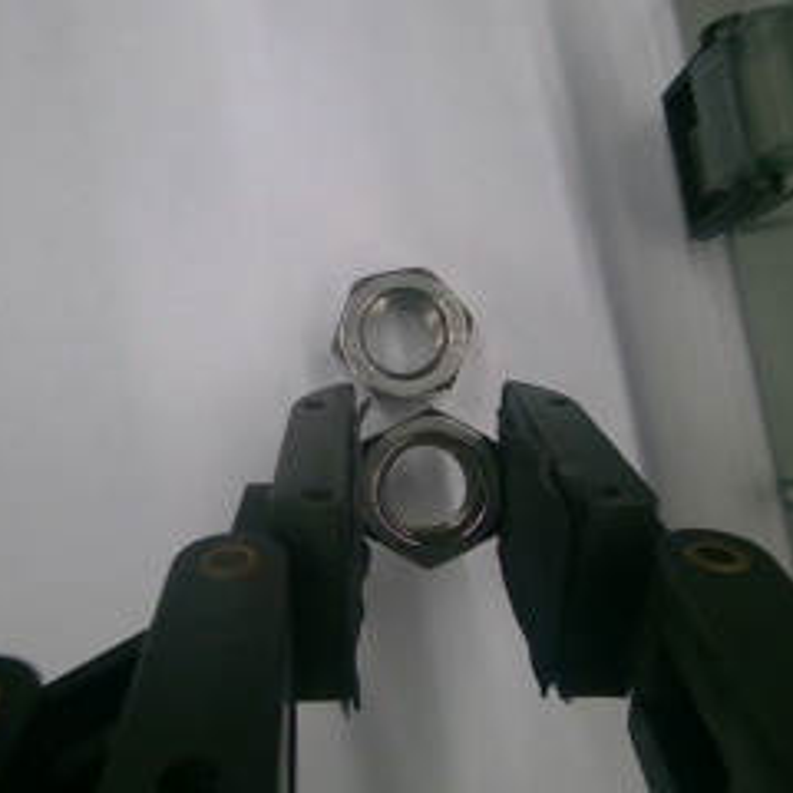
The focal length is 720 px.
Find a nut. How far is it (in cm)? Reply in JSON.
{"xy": [404, 289], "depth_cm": 9.7}
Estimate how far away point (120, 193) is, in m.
0.130
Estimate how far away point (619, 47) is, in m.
0.134
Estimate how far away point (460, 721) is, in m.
0.124
